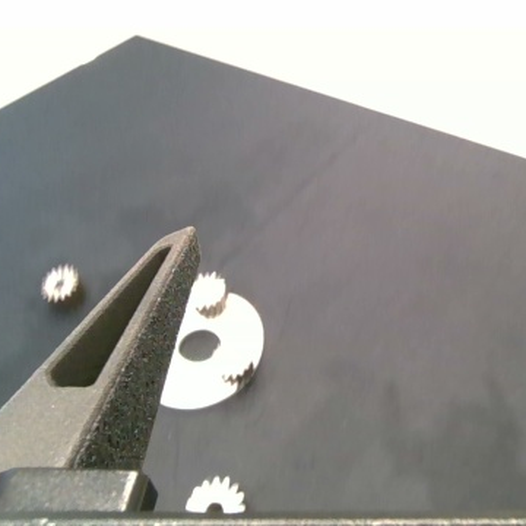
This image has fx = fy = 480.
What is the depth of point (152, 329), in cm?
9.4
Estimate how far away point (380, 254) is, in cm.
61.1
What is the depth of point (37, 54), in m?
0.962
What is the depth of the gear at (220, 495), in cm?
43.3
